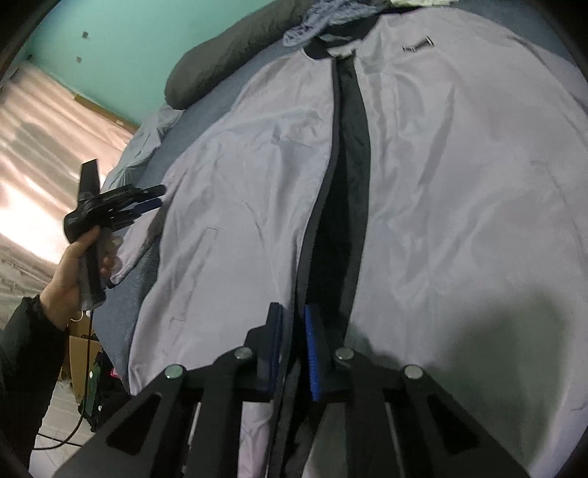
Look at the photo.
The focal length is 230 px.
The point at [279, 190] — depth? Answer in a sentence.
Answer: As far as I can tell, the point at [279, 190] is 17.8 centimetres from the camera.
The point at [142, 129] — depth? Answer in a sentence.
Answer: As far as I can tell, the point at [142, 129] is 113.6 centimetres from the camera.
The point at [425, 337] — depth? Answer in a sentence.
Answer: As far as I can tell, the point at [425, 337] is 8.6 centimetres from the camera.
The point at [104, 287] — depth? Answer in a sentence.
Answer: As far as I can tell, the point at [104, 287] is 24.3 centimetres from the camera.
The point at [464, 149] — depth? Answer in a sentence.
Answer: As far as I can tell, the point at [464, 149] is 10.5 centimetres from the camera.
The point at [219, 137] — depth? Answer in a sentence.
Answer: As far as I can tell, the point at [219, 137] is 28.8 centimetres from the camera.
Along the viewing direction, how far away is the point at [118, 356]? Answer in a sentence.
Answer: The point at [118, 356] appears at a camera distance of 32.4 centimetres.
